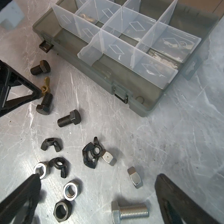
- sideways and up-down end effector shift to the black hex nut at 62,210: 5 cm to the left and 13 cm down
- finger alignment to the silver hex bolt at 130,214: 5 cm to the right and 11 cm down
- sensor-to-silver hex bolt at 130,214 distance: 17 cm
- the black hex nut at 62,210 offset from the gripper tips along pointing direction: 5 cm
